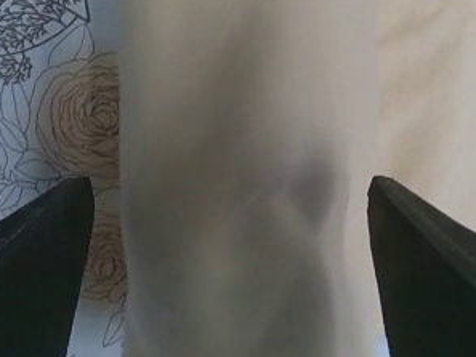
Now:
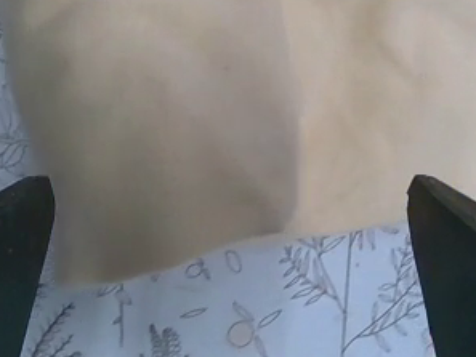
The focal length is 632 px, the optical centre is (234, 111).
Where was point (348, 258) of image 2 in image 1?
hidden
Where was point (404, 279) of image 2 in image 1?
hidden
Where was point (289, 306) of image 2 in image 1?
hidden
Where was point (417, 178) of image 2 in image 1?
on the gripper
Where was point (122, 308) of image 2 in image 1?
out of view
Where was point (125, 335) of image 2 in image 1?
out of view
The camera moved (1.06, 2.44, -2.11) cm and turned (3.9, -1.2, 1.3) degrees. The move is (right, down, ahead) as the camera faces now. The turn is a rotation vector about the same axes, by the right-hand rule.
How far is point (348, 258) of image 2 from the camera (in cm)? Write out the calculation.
Same point in image 1: hidden, so can't triangulate
Depth: about 22.7 cm
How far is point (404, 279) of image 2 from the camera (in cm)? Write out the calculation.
Same point in image 1: hidden, so can't triangulate
Depth: about 23.2 cm
